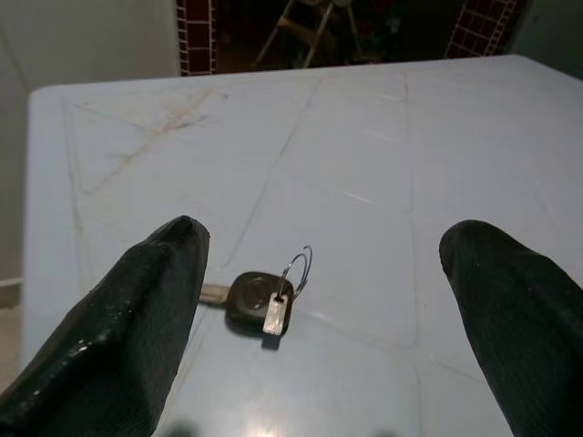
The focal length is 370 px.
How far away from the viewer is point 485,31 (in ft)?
3.462

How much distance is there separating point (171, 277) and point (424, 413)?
0.488 ft

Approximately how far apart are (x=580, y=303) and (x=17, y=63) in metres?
0.874

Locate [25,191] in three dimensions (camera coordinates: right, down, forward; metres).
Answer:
(-0.180, -0.014, 0.248)

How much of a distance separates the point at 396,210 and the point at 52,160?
0.264m

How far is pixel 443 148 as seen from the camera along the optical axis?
1.216ft

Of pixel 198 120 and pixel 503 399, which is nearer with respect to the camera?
pixel 503 399

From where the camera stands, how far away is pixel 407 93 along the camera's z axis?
47.6cm

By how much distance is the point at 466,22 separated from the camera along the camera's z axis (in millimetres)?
1099

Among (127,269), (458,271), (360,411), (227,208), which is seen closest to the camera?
(127,269)

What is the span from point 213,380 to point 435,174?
25.8cm

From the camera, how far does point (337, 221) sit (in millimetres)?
263

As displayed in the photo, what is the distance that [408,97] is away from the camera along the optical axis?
46.5 centimetres

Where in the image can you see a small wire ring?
(296, 273)

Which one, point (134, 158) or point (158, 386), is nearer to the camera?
point (158, 386)

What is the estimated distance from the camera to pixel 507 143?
0.401 meters

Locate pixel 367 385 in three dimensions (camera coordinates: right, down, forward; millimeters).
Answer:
(36, 82, 174)

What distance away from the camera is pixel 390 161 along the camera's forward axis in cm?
33.8
